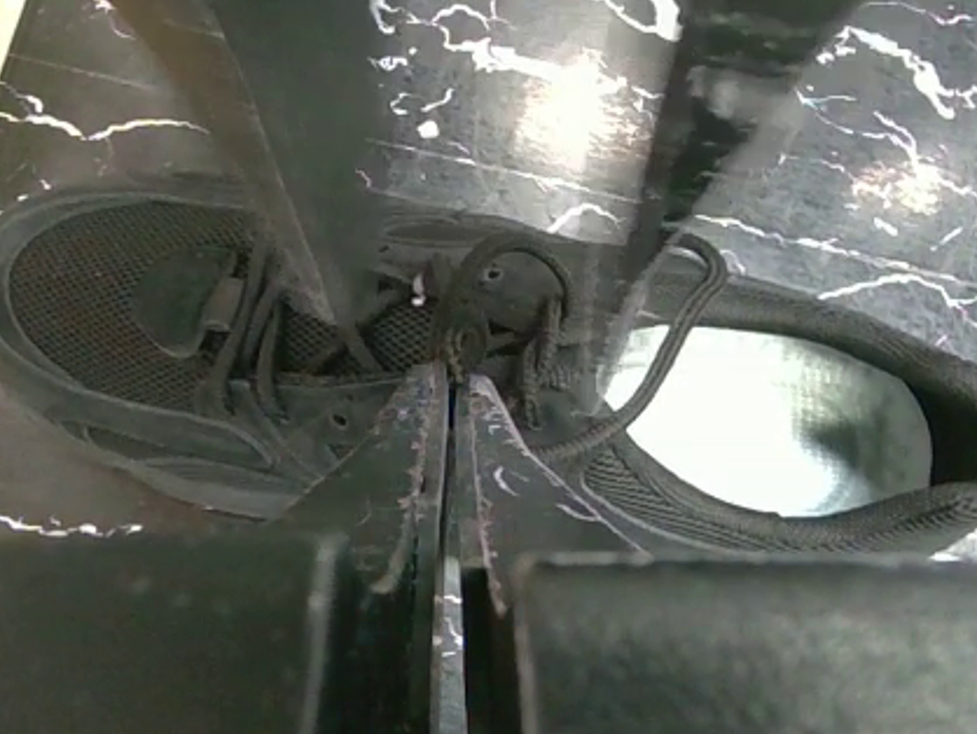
> If the gripper were to line up with the shoe at pixel column 132, row 312, would it shift left or right?
Left
> gripper pushed 10cm where it points... still short of the shoe at pixel column 132, row 312? Write 1 for yes and 0 for no.
0
